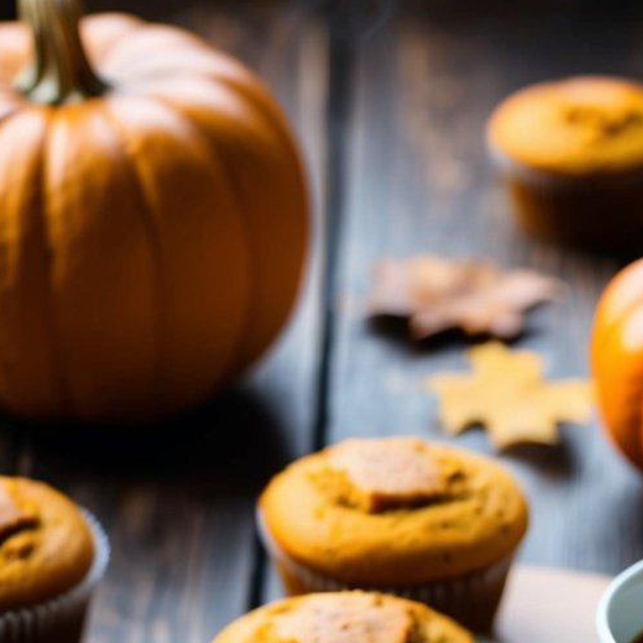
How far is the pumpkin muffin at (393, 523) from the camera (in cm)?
114.8
